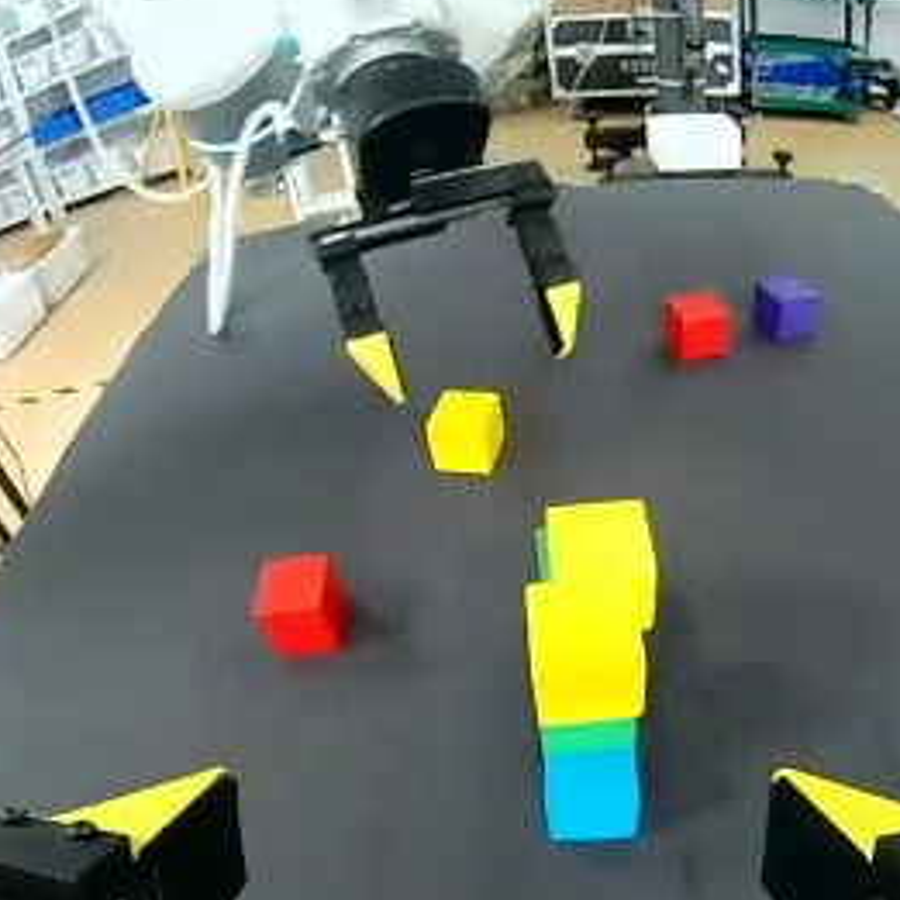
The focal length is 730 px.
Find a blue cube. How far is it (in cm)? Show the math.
Position in the image: (594, 801)
Opposite edges: (546, 791), (639, 791)
Apparent span = 639 - 546 = 93 px
Real span: about 3.0 cm
Depth = focal length * real span / apparent span = 730 * 3.0 / 93 = 23.5 cm
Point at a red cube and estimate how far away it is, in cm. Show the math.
Position in the image: (294, 601)
Opposite edges: (301, 556), (301, 656)
Apparent span = 656 - 556 = 100 px
Real span: about 4.3 cm
Depth = focal length * real span / apparent span = 730 * 4.3 / 100 = 31.4 cm
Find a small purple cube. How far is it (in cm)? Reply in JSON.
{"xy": [787, 308], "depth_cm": 41.7}
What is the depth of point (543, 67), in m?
3.494
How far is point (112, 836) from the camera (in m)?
0.069
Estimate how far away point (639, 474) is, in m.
0.363
